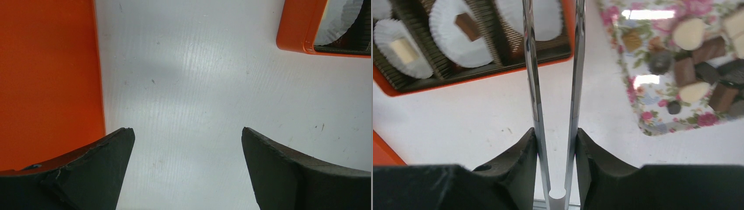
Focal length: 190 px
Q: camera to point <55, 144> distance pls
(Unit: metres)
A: Depth: 0.246 meters.
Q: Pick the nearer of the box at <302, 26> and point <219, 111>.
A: The box at <302, 26> is in front.
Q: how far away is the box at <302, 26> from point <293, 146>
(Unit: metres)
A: Straight line: 0.217 meters.
